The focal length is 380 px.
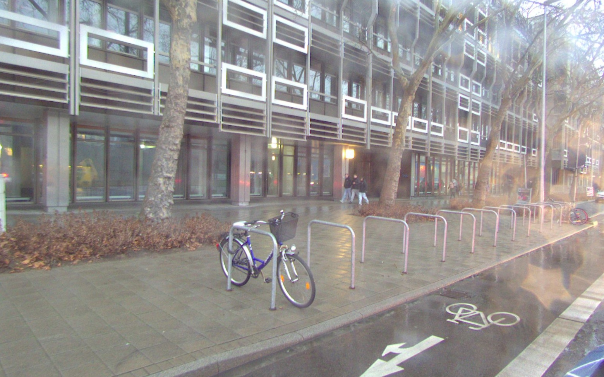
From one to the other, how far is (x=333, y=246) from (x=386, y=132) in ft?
53.8

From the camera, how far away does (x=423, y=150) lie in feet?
93.4

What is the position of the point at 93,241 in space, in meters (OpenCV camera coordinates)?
(-3.57, 0.88, 6.31)

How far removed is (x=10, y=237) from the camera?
5687 mm

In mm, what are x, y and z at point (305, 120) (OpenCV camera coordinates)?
(118, -2981, 17491)

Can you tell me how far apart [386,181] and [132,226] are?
1068cm

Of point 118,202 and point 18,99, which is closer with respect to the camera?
point 18,99

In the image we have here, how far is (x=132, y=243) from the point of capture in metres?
6.83

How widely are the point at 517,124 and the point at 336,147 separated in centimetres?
2813

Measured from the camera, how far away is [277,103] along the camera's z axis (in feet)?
57.8

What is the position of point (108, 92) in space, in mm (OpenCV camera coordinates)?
(-6298, -3022, 12014)

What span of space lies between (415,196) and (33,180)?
23007 mm

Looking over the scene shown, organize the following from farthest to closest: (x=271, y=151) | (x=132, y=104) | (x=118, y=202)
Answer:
1. (x=271, y=151)
2. (x=118, y=202)
3. (x=132, y=104)

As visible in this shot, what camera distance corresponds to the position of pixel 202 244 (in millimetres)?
7705

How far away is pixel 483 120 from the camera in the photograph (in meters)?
37.8

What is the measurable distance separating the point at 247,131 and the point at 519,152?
120ft

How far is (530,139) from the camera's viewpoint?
162 ft

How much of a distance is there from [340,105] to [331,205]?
16.4 feet

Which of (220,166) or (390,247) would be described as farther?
(220,166)

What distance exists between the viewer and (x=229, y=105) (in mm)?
14734

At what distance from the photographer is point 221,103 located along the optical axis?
15.2 meters

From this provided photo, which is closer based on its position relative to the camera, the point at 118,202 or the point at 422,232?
the point at 422,232

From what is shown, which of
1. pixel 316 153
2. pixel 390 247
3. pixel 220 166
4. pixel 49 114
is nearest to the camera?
pixel 390 247
